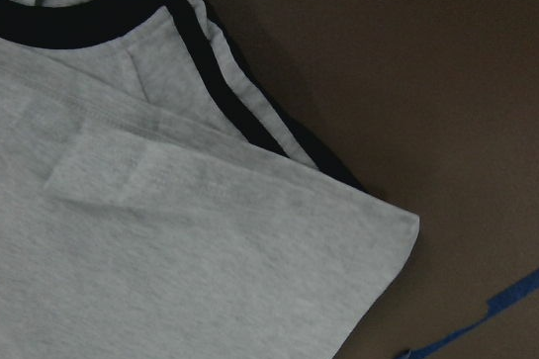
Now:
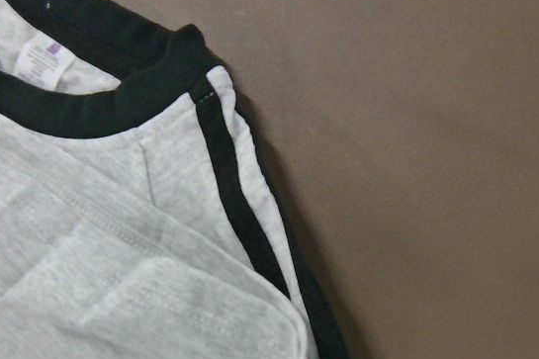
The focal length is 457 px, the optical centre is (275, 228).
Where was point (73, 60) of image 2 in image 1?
out of view
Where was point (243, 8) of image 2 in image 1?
out of view
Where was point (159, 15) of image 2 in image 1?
out of view
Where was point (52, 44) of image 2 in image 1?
out of view
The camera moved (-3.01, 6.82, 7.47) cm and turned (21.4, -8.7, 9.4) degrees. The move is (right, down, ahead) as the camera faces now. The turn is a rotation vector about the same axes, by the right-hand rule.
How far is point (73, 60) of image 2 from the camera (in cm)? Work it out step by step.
In image 1: out of view, so can't triangulate
Depth by eye ≈ 21.3 cm
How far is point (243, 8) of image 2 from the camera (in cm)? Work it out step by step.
In image 1: out of view, so can't triangulate
Depth by eye ≈ 19.3 cm
